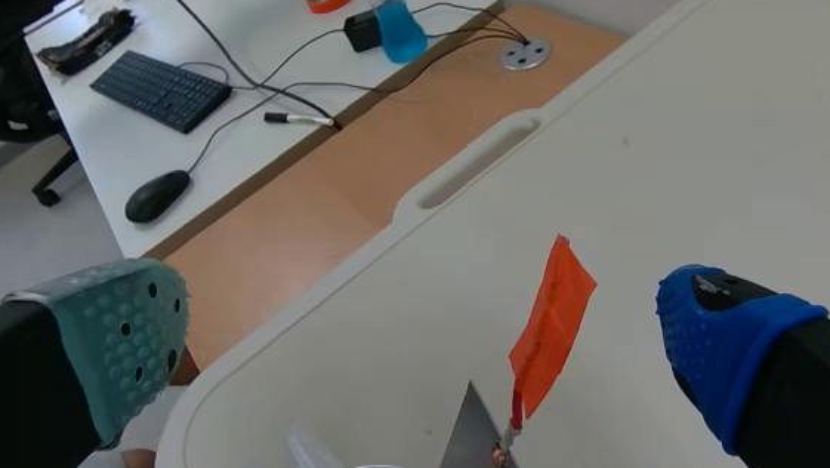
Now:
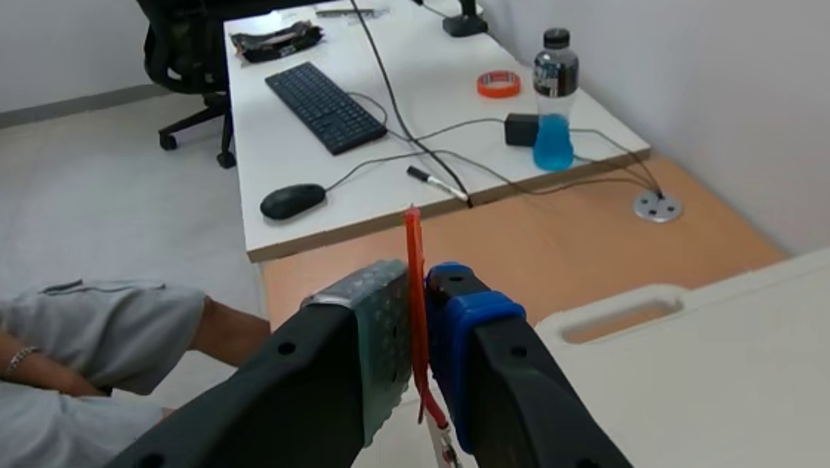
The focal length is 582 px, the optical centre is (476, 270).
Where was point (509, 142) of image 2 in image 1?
[358, 49]
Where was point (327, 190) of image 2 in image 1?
[190, 171]
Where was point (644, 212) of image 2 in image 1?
[514, 64]
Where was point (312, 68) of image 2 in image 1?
[135, 55]
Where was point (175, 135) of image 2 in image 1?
[51, 188]
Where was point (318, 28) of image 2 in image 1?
[127, 11]
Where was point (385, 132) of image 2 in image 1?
[230, 90]
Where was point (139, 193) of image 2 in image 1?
[40, 259]
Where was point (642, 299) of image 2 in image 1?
[498, 134]
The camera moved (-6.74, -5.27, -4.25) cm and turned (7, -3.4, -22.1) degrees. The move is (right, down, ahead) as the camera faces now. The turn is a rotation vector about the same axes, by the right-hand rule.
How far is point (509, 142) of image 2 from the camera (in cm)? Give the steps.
Match in image 1: (358, 49)
Lens distortion: small
Without the rotation = (358, 49) rotated by (-7, 3.4, 22.1) degrees = (471, 107)
Shift in x = 471 - 509 = -38 px
Pixels from centre = 471 - 476 = -5 px
Depth = (focal length × move right - pixels from centre × move ahead) / shift = (582 × (-6.74) - (-5) × (-4.25)) / (-38) = (-3922.68 - 21.25) / (-38) = -3943.93 / (-38) = 103.8 cm
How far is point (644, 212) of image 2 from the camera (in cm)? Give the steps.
Match in image 1: (514, 64)
Lens distortion: small
Without the rotation = (514, 64) rotated by (-7, 3.4, 22.1) degrees = (606, 173)
Shift in y = 173 - 212 = -39 px
Pixels from centre = 173 - 270 = -97 px
Depth = (focal length × move down - pixels from centre × move ahead) / shift = (582 × (-5.27) - (-97) × (-4.25)) / (-39) = (-3067.14 - 412.25) / (-39) = -3479.39 / (-39) = 89.2 cm
